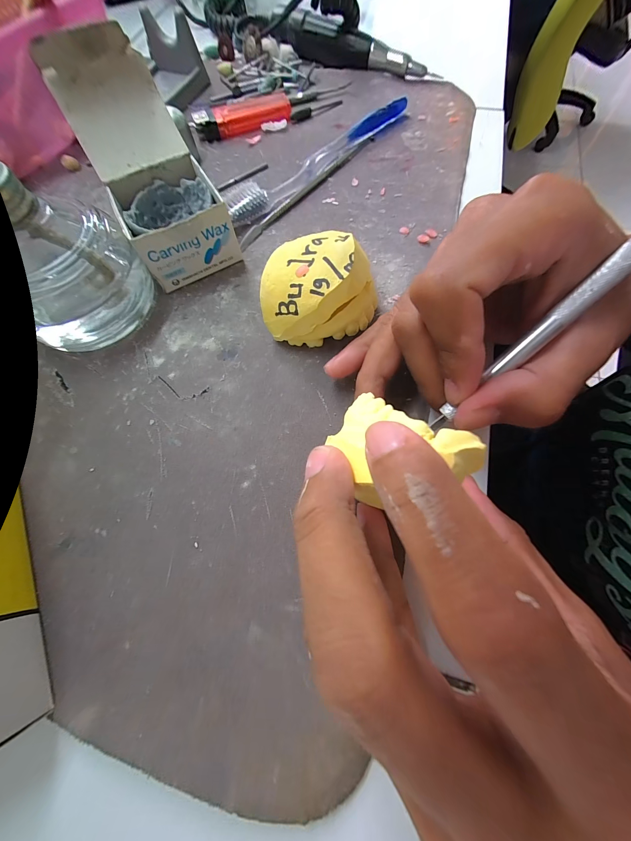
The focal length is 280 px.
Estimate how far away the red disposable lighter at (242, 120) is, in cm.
23.5
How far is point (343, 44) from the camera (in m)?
0.25
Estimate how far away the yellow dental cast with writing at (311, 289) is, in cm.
15.0
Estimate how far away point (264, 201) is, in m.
0.21
